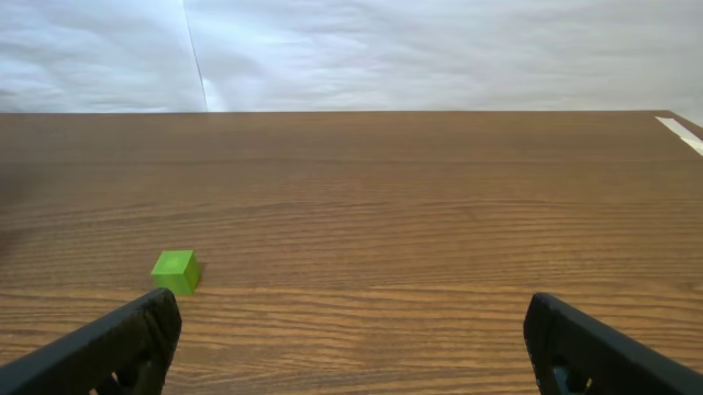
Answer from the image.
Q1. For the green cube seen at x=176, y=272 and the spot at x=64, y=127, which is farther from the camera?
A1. spot at x=64, y=127

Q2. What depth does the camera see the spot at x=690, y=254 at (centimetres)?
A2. 33.7

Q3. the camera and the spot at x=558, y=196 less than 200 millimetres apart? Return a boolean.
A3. false

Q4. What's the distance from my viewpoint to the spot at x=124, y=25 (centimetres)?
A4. 53.9

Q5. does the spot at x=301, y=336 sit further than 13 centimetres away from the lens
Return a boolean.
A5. true

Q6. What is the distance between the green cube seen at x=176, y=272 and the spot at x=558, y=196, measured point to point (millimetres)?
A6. 403

